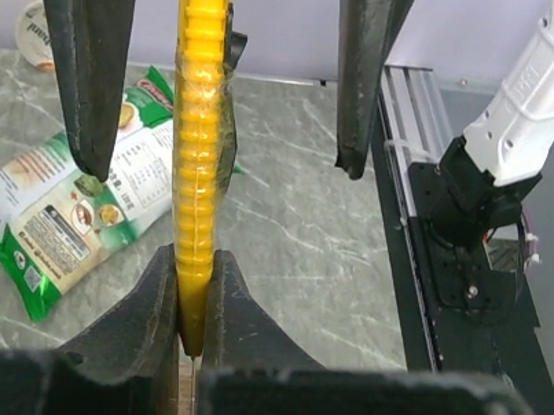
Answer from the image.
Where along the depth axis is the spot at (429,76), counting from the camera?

32.8 in

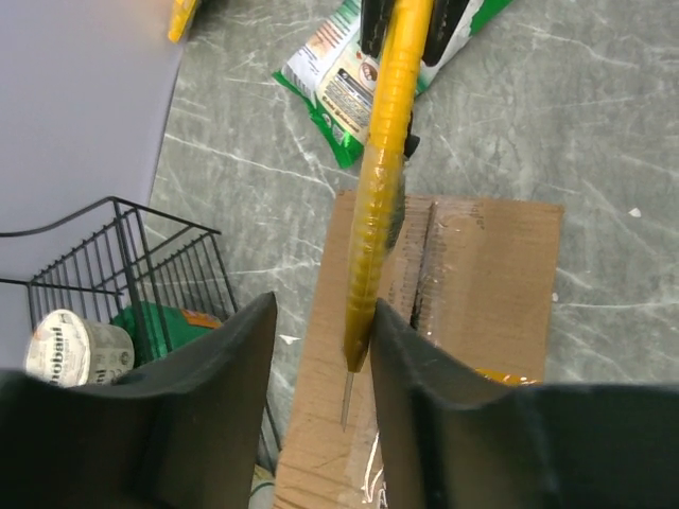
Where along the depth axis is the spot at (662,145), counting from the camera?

15.3 in

